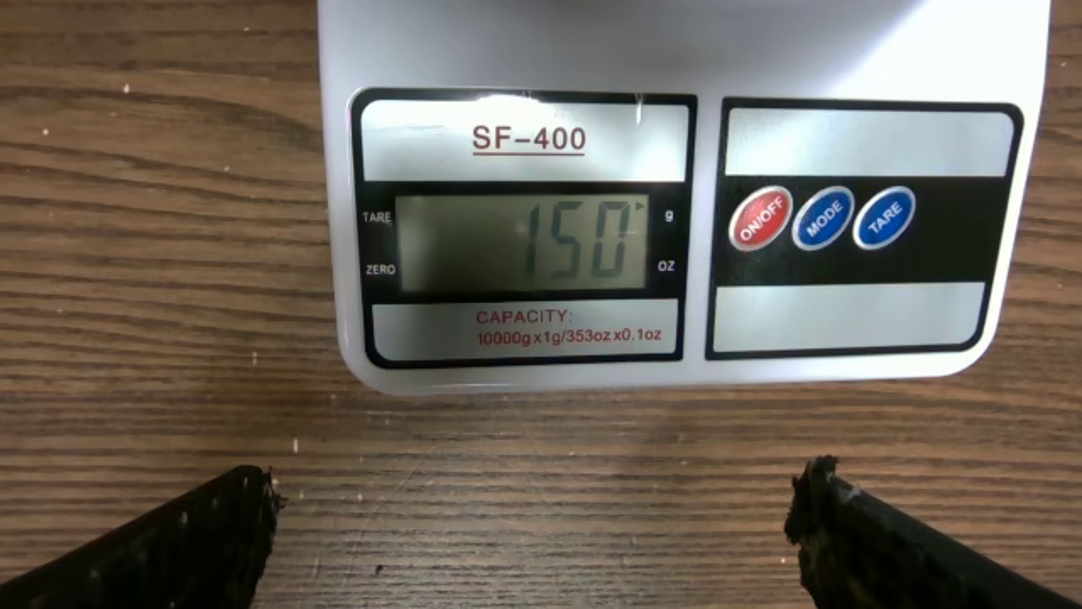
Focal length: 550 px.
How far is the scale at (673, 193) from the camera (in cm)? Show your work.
Real size: about 15.0 cm
Opposite edges: (330, 197), (1021, 197)
Apparent size = 1021 - 330 = 691 px
Distance = focal length * real size / apparent size = 550 * 15.0 / 691 = 11.9 cm
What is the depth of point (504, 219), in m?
0.112
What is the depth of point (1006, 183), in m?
0.121
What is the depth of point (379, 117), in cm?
10.6
